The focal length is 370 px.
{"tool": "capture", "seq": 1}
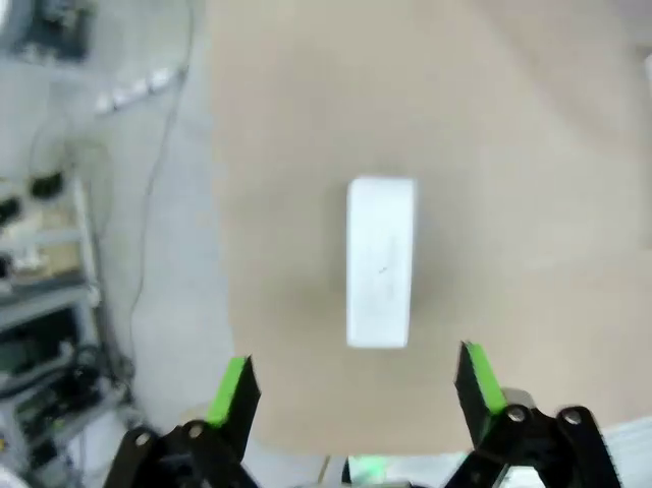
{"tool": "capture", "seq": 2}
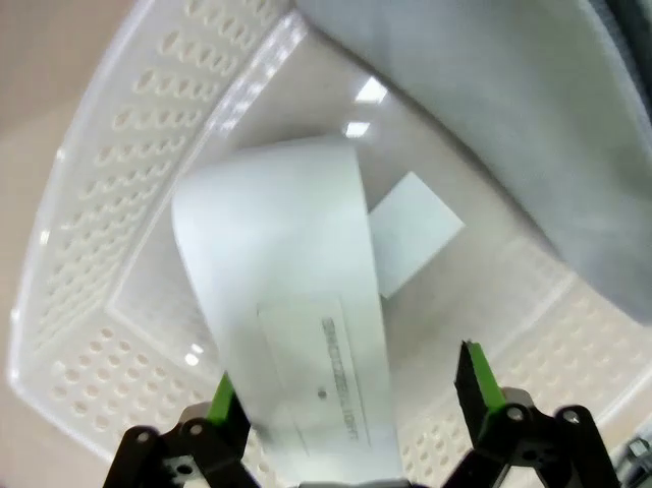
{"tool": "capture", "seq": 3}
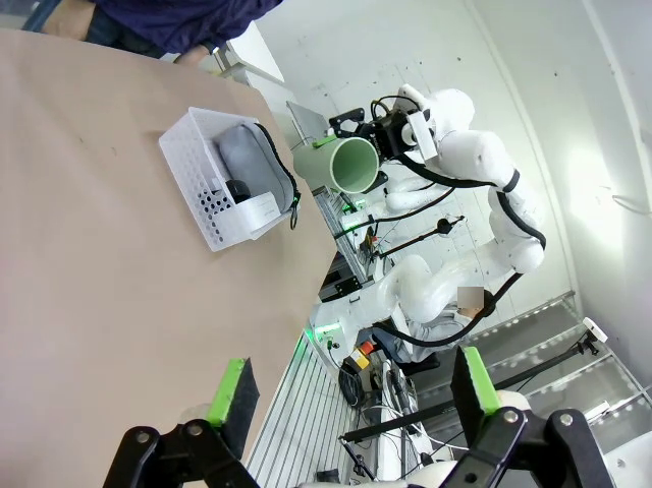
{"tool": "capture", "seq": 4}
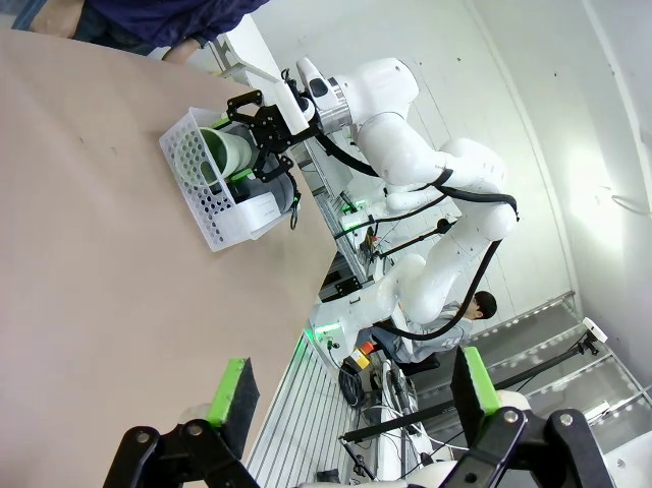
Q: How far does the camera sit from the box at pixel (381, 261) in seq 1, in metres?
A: 0.274
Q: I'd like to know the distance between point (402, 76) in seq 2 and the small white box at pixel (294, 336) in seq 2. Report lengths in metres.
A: 0.096
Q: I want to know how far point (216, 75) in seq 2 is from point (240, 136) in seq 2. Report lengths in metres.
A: 0.032
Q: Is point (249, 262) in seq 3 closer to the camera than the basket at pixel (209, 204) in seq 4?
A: no
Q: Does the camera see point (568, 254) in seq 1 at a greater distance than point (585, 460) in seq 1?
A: yes
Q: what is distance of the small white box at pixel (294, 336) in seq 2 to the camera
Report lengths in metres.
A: 0.089
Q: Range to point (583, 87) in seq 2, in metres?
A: 0.074
